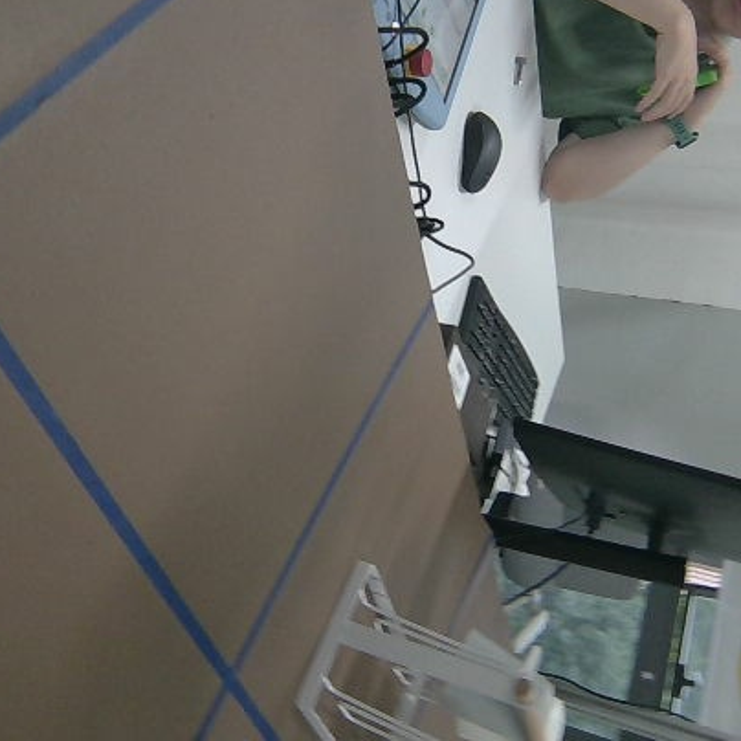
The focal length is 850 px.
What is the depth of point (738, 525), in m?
1.034
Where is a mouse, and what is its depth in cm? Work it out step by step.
Pixel: (481, 134)
Edges: (478, 192), (484, 113)
Span in the image = √((484 − 478)² + (192 − 113)²) = 79 px
Real span ≈ 10.5 cm
Depth = focal length × real span / span in the image = 850 × 10.5 / 79 = 113.0 cm
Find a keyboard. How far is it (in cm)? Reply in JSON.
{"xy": [505, 373], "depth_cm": 136.9}
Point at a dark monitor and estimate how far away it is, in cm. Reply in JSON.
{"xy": [697, 512], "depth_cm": 104.9}
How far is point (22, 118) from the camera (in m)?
0.376
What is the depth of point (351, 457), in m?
0.715
